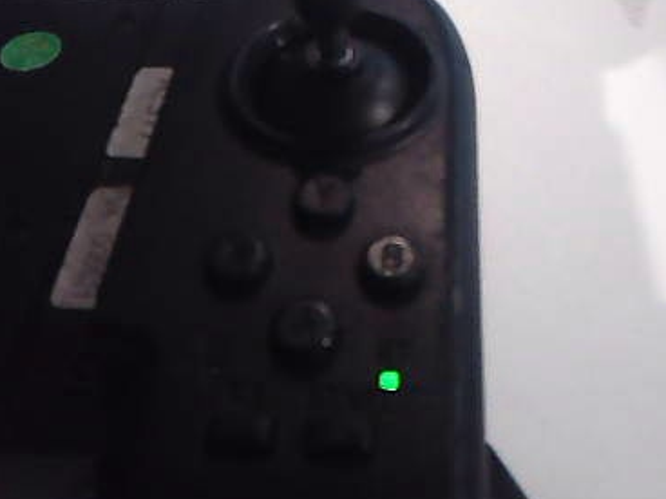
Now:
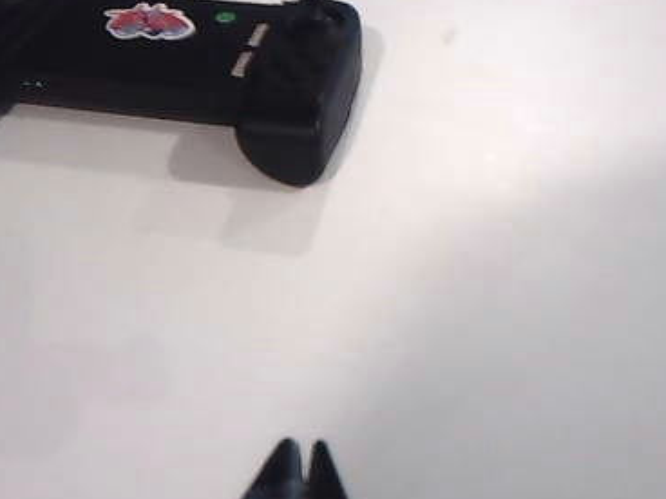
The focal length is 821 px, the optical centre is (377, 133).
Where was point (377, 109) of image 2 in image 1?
[529, 281]
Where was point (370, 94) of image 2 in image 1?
[491, 225]
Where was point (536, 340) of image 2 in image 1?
out of view
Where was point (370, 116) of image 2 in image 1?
[518, 316]
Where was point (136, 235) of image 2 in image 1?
out of view
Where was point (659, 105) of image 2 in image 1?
out of view
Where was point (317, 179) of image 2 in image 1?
out of view
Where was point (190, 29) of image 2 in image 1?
out of view
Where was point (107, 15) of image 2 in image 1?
out of view
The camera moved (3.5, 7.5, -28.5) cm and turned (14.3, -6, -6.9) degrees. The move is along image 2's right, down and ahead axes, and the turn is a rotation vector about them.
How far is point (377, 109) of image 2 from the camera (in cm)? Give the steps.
Match in image 1: (529, 281)
Lens distortion: small
Without the rotation = (529, 281) rotated by (-14.3, 6, 6.9) degrees = (603, 540)
Parallax in y = 540 − 109 = 431 px
Pixels from centre = 540 − 133 = 407 px
Depth = (focal length × move down − pixels from centre × move ahead) / parallax = (821 × 7.5 − 407 × (-28.5)) / 431 = (6157.5 − (-11599.5)) / 431 = 17757 / 431 = 41.2 cm
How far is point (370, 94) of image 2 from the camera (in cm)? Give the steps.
Match in image 1: (491, 225)
Lens distortion: small
Without the rotation = (491, 225) rotated by (-14.3, 6, 6.9) degrees = (565, 467)
Parallax in y = 467 − 94 = 373 px
Pixels from centre = 467 − 133 = 334 px
Depth = (focal length × move down − pixels from centre × move ahead) / parallax = (821 × 7.5 − 334 × (-28.5)) / 373 = (6157.5 − (-9519)) / 373 = 15676.5 / 373 = 42.0 cm
